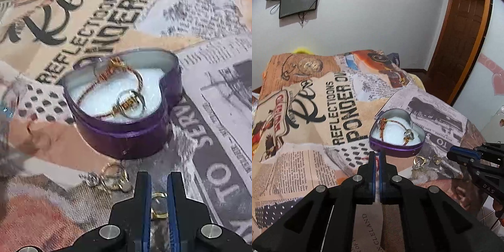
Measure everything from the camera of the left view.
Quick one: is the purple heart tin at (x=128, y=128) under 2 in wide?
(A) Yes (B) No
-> B
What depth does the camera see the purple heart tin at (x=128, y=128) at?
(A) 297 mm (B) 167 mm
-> B
